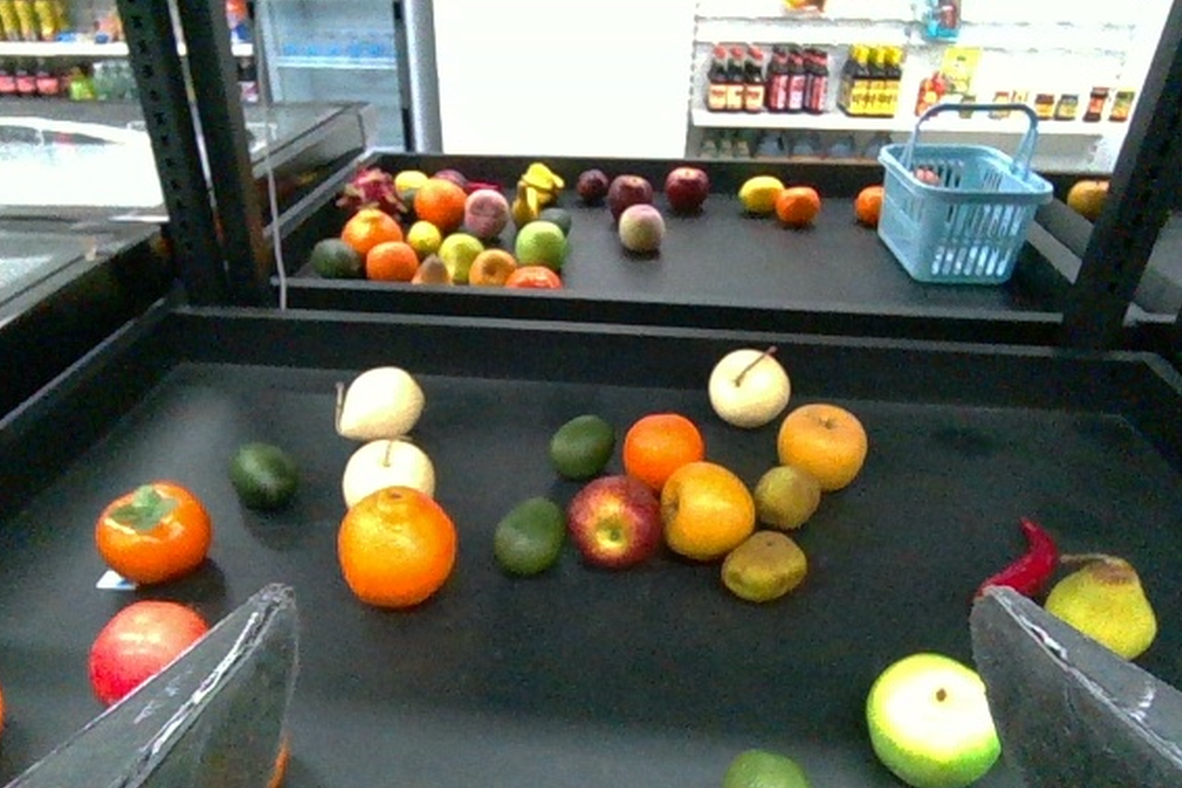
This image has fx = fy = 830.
Let me know the depth of the red chili at (1024, 559). (in millimetres) 718 millimetres
For a 30 millimetres opening, is the golden-yellow fruit at (707, 509) narrow enough? True or false? false
The tray at (520, 734) or the golden-yellow fruit at (707, 509): which one is farther away from the camera? the golden-yellow fruit
What depth would a depth sensor at the camera report for the blue basket at (959, 209) in millimetres? 1229 millimetres
